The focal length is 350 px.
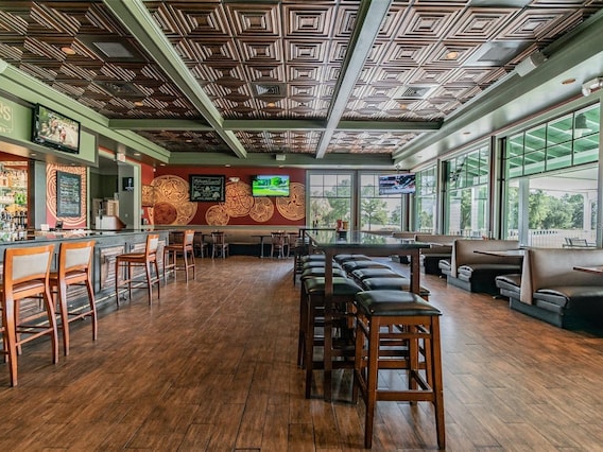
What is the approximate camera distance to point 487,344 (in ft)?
11.5

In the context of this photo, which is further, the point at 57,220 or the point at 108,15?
the point at 57,220

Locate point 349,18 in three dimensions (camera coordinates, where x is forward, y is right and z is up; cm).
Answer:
(388, 52, 227)

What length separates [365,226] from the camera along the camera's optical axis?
42.4 feet

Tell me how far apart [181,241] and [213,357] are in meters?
8.71

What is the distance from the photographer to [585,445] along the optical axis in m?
1.90

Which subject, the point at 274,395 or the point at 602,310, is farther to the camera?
the point at 602,310

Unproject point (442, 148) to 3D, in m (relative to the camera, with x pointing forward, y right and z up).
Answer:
(9.04, 3.55, 1.97)

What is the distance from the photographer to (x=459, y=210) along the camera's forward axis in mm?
9676

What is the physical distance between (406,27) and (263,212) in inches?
353

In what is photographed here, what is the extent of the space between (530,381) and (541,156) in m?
5.17

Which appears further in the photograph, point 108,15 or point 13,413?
point 108,15

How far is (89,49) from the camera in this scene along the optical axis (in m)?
4.54

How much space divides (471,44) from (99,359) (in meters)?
5.34

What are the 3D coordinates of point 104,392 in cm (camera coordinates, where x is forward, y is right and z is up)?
(239, -135, -113)

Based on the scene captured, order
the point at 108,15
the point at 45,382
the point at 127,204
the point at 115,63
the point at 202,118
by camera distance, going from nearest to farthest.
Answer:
the point at 45,382 < the point at 108,15 < the point at 115,63 < the point at 202,118 < the point at 127,204

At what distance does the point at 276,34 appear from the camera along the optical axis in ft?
13.9

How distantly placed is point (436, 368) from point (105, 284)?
463 centimetres

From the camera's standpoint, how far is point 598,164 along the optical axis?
5100 mm

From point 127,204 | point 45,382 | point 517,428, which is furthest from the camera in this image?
point 127,204

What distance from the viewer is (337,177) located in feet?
42.3

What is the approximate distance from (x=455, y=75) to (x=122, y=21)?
459 cm

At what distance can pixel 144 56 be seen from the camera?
4.74 m
